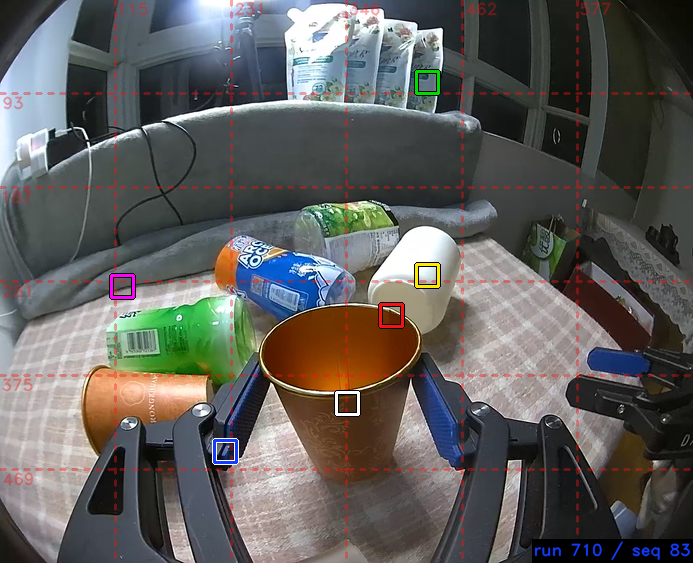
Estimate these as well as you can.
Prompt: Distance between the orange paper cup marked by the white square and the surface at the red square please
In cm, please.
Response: 5.9 centimetres

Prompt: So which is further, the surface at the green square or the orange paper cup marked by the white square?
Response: the surface at the green square

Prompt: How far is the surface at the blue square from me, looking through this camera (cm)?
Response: 6.2 centimetres

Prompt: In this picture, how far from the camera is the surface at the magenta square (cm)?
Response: 26.1 centimetres

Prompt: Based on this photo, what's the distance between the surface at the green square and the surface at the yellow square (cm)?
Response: 45.4 centimetres

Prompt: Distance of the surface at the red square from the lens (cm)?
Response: 13.2 centimetres

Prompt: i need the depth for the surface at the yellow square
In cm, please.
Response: 20.2 centimetres

